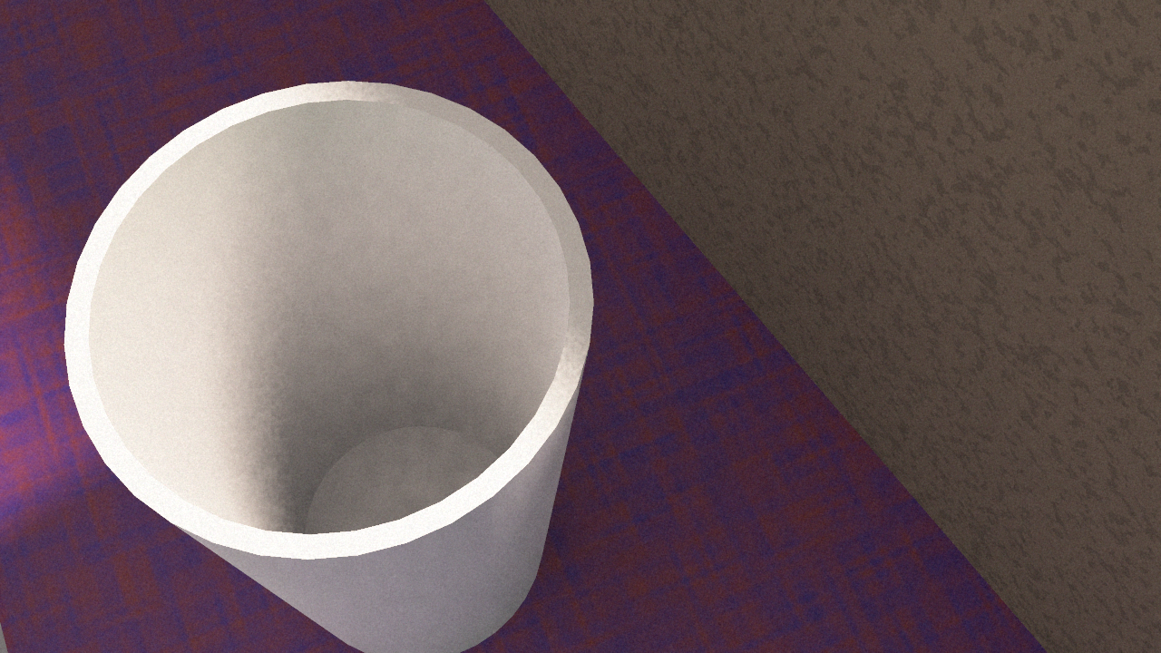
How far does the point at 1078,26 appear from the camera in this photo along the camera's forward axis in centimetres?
16.5

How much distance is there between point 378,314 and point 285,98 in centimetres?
5.5

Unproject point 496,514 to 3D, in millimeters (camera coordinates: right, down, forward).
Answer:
(-10, 24, 191)

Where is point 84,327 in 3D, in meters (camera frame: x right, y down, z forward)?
(-0.062, 0.000, 0.191)

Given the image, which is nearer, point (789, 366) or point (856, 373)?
point (856, 373)

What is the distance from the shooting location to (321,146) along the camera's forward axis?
212mm

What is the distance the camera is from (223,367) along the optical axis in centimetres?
23.4

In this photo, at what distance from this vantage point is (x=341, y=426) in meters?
0.28

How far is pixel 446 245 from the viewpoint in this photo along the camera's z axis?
23.0cm

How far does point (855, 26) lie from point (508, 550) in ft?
0.29

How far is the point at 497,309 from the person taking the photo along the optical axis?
23.6cm

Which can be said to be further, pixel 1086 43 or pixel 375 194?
pixel 375 194

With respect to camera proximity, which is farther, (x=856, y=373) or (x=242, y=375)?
(x=856, y=373)

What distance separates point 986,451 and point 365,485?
0.366 ft

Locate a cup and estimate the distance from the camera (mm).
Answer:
(342, 355), 259 mm

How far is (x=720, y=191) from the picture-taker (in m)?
0.28

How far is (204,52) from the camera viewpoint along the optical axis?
1.076 ft

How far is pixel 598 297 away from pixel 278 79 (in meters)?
0.09
